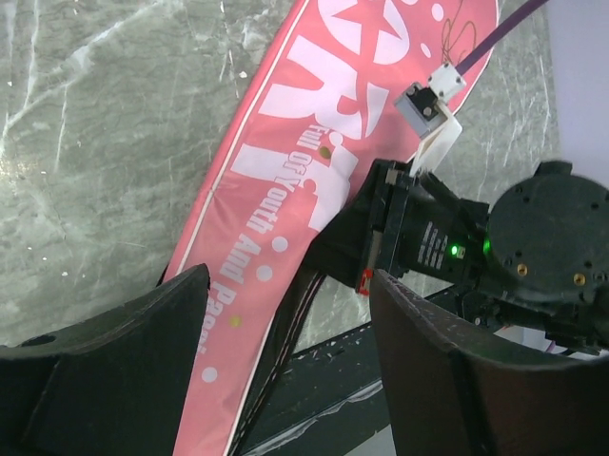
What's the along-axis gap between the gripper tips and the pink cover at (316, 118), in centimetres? 20.3 centimetres
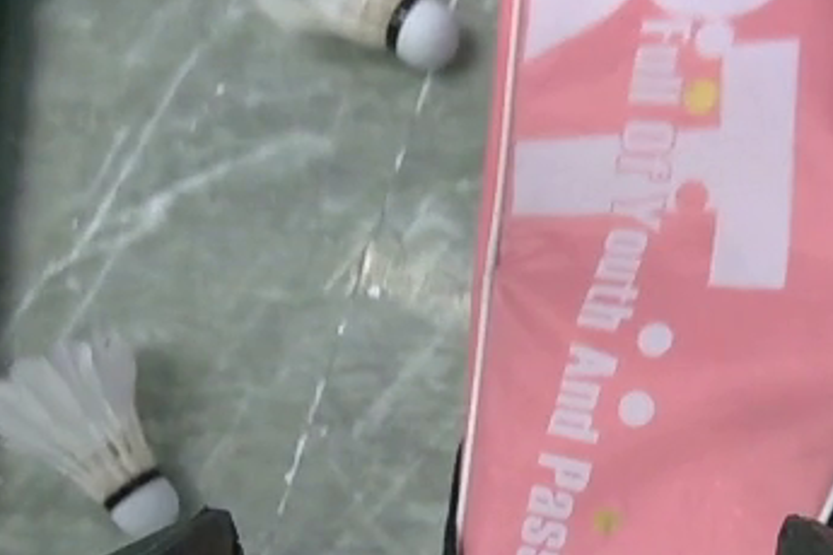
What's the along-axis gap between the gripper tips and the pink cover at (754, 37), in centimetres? 21.9 centimetres
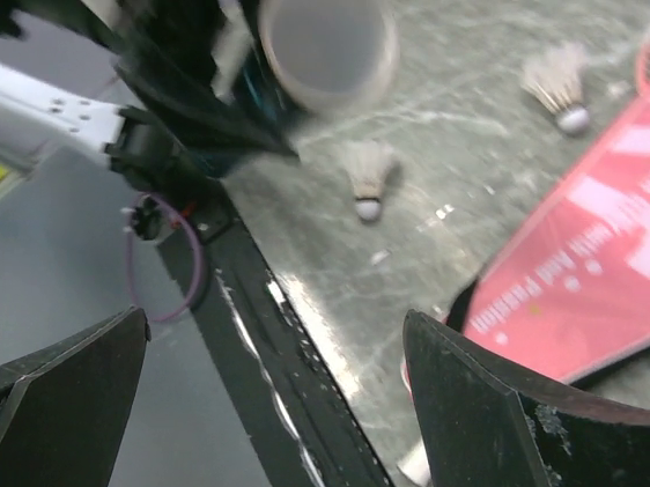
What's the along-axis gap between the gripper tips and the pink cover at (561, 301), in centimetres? 15.1 centimetres
